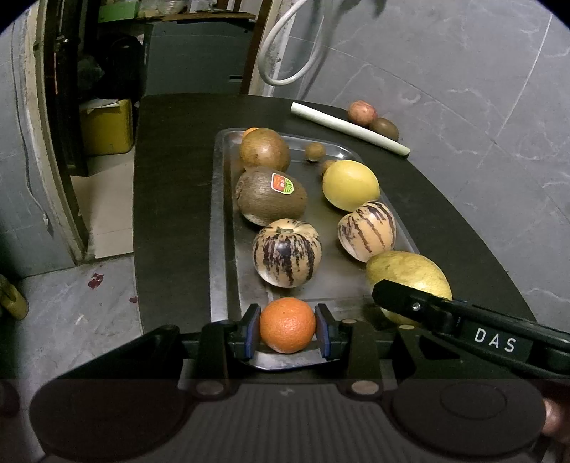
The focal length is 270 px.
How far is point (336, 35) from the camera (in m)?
0.557
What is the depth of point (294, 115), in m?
0.462
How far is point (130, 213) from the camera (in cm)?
112.5
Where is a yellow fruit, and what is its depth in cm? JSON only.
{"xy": [351, 185], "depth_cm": 25.6}
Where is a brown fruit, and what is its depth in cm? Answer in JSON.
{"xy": [264, 150], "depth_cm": 25.1}
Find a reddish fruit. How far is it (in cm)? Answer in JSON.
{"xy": [361, 112], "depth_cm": 49.6}
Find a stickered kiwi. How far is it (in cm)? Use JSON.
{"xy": [270, 196], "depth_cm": 20.8}
